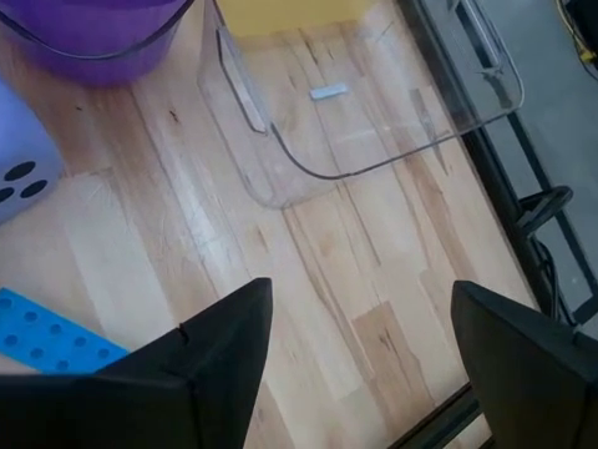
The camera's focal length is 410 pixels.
Between the pale wood-grain table located at x=338, y=287 and the spot at pixel x=569, y=122, which is at greater depth?
The spot at pixel x=569, y=122

Okay, the spot at pixel x=502, y=126 versus the spot at pixel x=466, y=165: which one's closer to the camera?
The spot at pixel x=466, y=165

depth of the spot at pixel x=406, y=110
[millimetres] Roughly is fine.
439 mm

Which is more close to camera, the spot at pixel x=161, y=134 or the spot at pixel x=18, y=111?
The spot at pixel x=18, y=111

I want to know how far the spot at pixel x=325, y=405 is from the camera. [millimetres] Roughly is fine.
326 mm

Find the real distance, not the image one, between the spot at pixel x=502, y=126 and the pale wood-grain table located at x=338, y=287. [millimetres] Roughly is fine.
1802 mm

